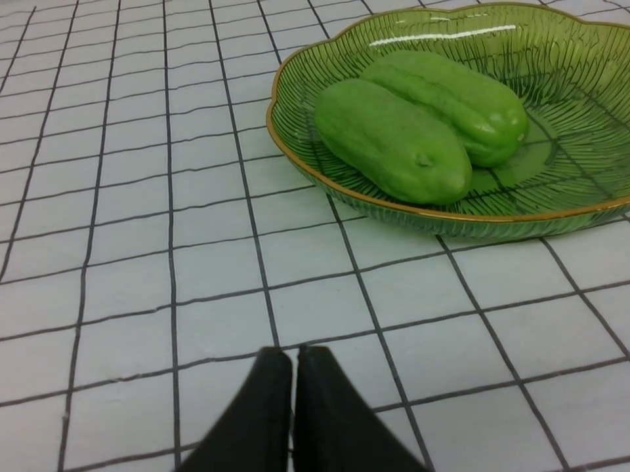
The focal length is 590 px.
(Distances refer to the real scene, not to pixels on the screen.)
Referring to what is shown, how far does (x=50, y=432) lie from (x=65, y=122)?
0.277m

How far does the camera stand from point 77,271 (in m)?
0.322

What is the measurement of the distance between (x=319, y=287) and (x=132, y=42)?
0.371m

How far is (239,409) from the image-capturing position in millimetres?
88

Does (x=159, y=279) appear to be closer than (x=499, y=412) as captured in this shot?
No

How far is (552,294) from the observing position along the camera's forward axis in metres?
0.288

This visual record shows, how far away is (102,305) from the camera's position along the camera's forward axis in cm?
30.1

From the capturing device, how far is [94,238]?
34.2cm

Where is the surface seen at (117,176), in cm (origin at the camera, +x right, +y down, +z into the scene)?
(-13.2, -4.0, 38.9)

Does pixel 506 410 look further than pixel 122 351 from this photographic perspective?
No

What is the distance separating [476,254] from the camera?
1.021ft

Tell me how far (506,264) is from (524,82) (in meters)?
0.184

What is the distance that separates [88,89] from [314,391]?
46.1 cm

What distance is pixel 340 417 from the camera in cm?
8.6

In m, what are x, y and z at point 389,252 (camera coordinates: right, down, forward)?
(0.039, 0.009, 0.317)

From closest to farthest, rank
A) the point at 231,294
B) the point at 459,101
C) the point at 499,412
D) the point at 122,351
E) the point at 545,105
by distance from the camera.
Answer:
1. the point at 499,412
2. the point at 122,351
3. the point at 231,294
4. the point at 459,101
5. the point at 545,105

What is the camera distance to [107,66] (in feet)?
1.701

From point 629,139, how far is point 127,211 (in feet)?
1.000

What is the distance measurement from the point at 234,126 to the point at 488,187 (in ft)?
0.601

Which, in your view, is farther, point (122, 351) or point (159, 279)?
point (159, 279)

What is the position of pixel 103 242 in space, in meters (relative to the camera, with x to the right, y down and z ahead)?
(-0.123, 0.004, 0.339)

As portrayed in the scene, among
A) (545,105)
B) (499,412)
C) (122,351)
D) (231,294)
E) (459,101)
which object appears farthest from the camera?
(545,105)

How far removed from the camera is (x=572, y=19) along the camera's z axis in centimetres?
42.1
